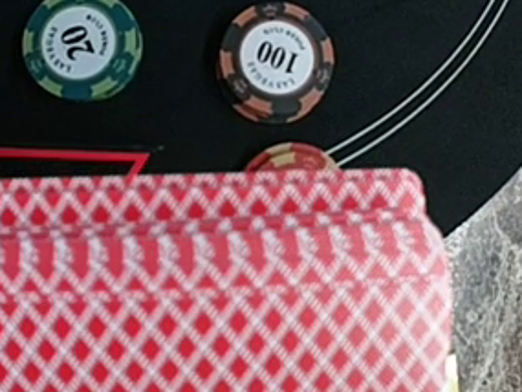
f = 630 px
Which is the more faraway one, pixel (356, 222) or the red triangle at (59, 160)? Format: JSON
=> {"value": "red triangle at (59, 160)"}
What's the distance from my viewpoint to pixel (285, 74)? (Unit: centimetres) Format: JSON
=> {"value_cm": 21.3}
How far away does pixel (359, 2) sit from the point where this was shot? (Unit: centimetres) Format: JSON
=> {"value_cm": 22.7}
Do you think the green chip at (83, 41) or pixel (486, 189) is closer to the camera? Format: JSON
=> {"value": "green chip at (83, 41)"}
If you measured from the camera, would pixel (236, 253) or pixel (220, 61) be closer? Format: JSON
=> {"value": "pixel (236, 253)"}
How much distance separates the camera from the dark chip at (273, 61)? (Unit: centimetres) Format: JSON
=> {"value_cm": 21.2}
